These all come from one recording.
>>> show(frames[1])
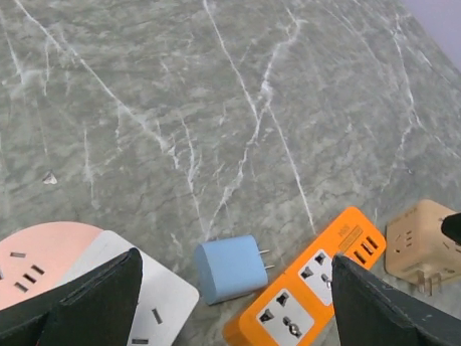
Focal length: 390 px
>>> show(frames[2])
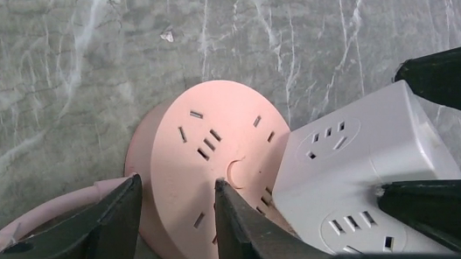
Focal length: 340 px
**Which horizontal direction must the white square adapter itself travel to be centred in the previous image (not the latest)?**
right

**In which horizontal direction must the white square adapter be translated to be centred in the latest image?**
left

